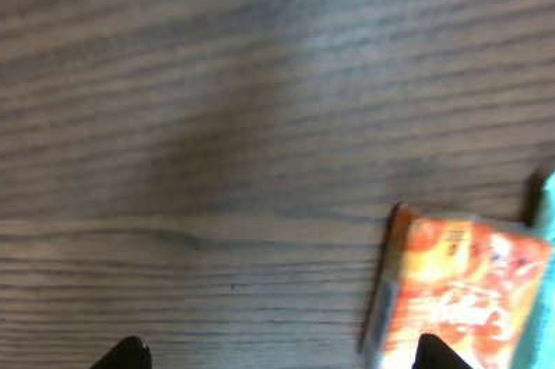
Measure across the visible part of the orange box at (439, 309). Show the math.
Actual span ≈ 5.7 cm
Endpoints: (371, 292), (521, 330)
Apparent span = √((521 − 371)² + (330 − 292)²) = 155 px
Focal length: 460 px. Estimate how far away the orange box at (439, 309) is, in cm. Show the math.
Depth = focal length × actual span ÷ apparent span = 460 × 5.7 ÷ 155 = 16.9 cm
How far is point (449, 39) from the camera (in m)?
0.167
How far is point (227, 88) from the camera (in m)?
0.171
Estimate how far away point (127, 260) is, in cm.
18.8
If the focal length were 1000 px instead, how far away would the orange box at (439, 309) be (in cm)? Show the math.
Depth = focal length × actual span ÷ apparent span = 1000 × 5.7 ÷ 155 = 36.8 cm
